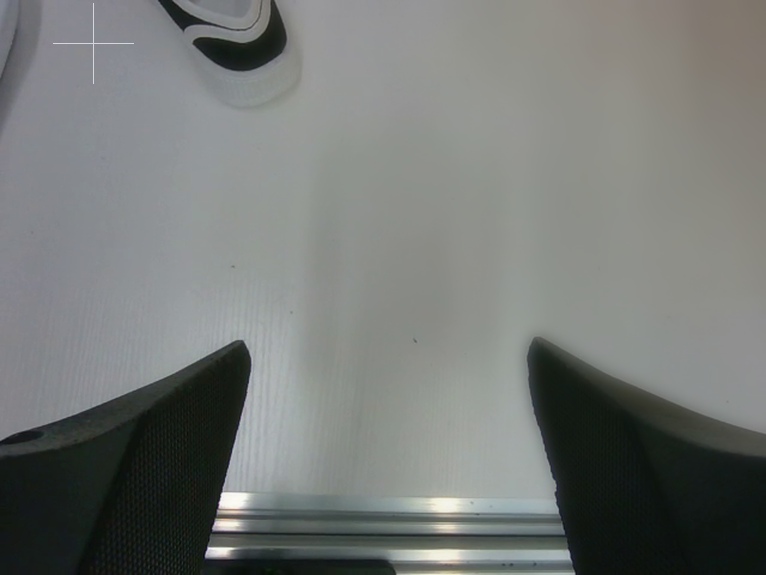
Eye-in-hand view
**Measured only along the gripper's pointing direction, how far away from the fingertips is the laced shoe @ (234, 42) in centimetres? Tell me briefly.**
Around 25.7 cm to go.

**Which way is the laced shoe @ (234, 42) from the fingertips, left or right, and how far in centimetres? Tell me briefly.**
Roughly 10.6 cm left for the laced shoe @ (234, 42).

